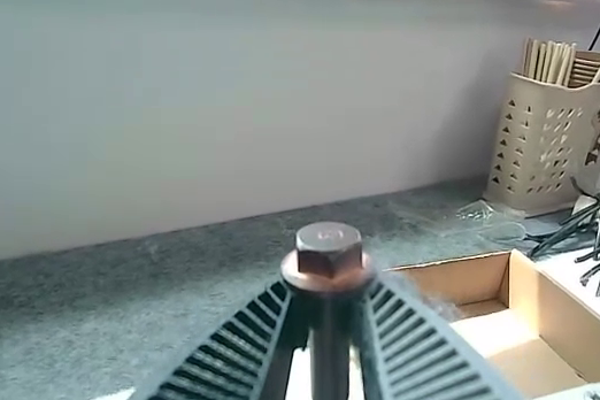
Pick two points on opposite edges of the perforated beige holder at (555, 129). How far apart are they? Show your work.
True size: about 15.0 cm
Opposite edges: (534, 213), (567, 89)
Size in pixels = sqrt((567 - 534)^2 + (213 - 89)^2) = 128 px
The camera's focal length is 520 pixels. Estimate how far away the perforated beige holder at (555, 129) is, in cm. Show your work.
Distance from the camera = focal length * true size / size in pixels = 520 * 15.0 / 128 = 60.9 cm
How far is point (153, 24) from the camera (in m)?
0.433
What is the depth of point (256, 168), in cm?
53.8
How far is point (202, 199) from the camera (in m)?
0.520
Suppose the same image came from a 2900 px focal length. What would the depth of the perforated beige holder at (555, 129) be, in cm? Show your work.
Distance from the camera = focal length * true size / size in pixels = 2900 * 15.0 / 128 = 339.8 cm
